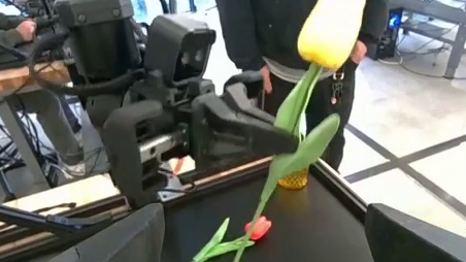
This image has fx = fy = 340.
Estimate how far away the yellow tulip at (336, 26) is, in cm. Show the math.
Actual size: about 3.2 cm
Edges: (309, 15), (357, 35)
Size in pixels = sqrt((357 - 309)^2 + (35 - 15)^2) = 52 px
Depth = focal length * actual size / size in pixels = 340 * 3.2 / 52 = 20.9 cm
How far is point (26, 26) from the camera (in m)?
1.449
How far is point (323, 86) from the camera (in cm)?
118.5
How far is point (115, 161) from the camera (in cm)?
21.5
